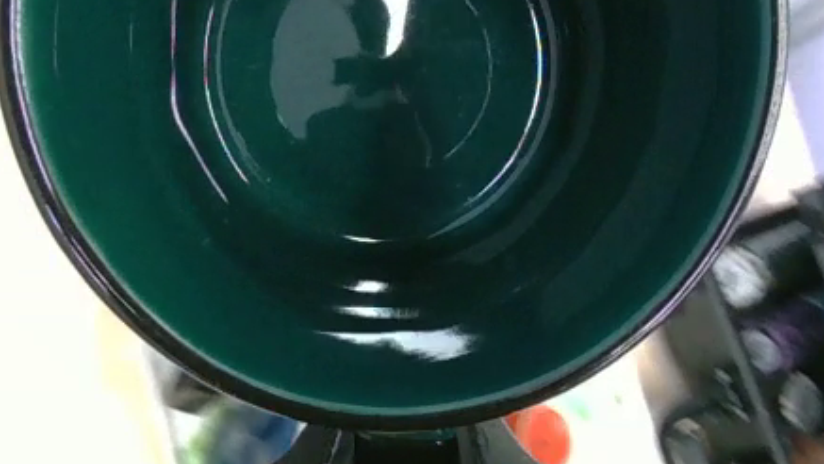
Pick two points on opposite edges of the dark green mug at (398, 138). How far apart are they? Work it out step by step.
Real size ≈ 8.8 cm
Edges: (12, 138), (768, 138)
Size in the image = 768 - 12 = 756 px
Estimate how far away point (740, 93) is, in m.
0.101
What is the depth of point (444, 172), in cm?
13.1
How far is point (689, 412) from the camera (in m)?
0.524
